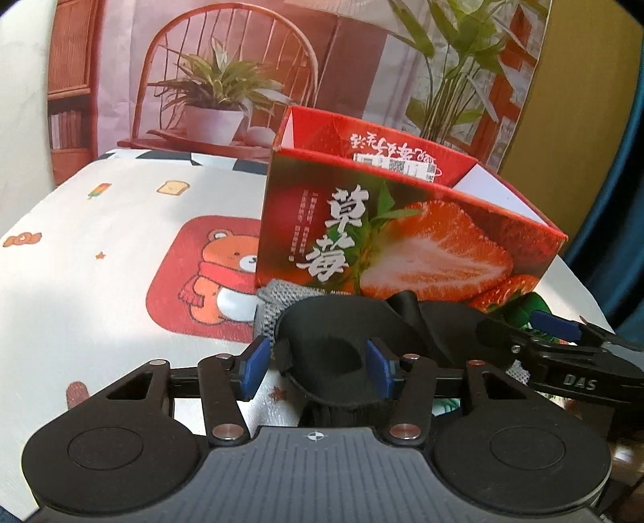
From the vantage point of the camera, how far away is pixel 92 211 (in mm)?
291

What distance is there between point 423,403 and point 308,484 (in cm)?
3.8

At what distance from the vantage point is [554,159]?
21.46 inches

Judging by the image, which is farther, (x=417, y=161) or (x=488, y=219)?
(x=417, y=161)

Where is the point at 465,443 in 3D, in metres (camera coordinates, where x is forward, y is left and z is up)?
(0.051, -0.032, -0.038)

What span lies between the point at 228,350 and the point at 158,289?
0.280ft

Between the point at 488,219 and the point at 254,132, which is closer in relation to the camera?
the point at 488,219

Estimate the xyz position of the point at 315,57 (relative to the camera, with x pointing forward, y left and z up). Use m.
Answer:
(0.499, 0.002, 0.428)

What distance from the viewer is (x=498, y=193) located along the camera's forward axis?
33.8 centimetres

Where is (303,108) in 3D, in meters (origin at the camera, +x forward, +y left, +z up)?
(0.354, 0.017, 0.209)

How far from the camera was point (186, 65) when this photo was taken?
0.483m

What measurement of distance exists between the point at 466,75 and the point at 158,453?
2.466 ft

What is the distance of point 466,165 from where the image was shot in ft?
1.320

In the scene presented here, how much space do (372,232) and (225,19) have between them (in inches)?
22.22

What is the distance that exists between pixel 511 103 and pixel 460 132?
171mm

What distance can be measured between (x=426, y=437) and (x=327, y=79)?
25.17 inches

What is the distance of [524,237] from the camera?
22.5cm

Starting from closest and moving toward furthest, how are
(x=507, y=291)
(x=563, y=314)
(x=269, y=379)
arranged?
(x=269, y=379), (x=507, y=291), (x=563, y=314)

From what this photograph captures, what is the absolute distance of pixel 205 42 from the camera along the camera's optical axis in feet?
1.493

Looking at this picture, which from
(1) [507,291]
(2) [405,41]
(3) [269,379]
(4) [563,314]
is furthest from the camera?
(2) [405,41]

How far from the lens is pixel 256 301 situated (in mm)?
246

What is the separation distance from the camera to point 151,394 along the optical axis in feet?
0.232

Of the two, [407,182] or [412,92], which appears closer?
[407,182]
